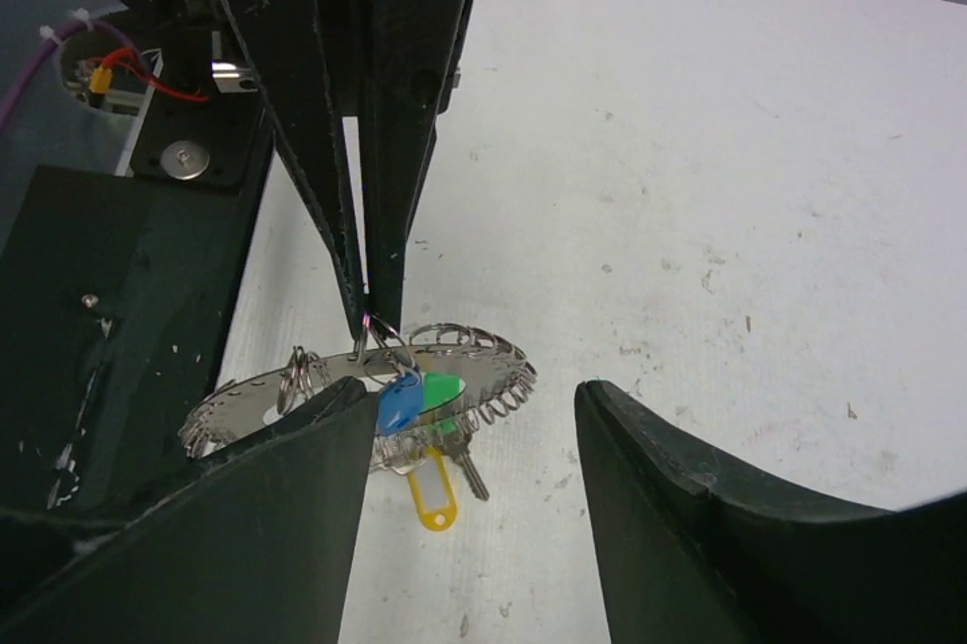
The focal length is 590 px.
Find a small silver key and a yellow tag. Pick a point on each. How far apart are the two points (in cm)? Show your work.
Small silver key: at (454, 442), depth ≈ 34.3 cm
Yellow tag: at (431, 489), depth ≈ 33.9 cm
Difference across the image ≈ 3.0 cm
Depth difference = 34.3 - 33.9 = 0.4 cm
Straight-line distance = sqrt(difference across the image^2 + depth difference^2) = sqrt(3.0^2 + 0.4^2) = 3.0 cm
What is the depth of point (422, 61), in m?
0.139
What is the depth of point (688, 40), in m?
0.513
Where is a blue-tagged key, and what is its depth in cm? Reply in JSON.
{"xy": [403, 395], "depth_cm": 21.5}
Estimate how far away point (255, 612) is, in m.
0.074
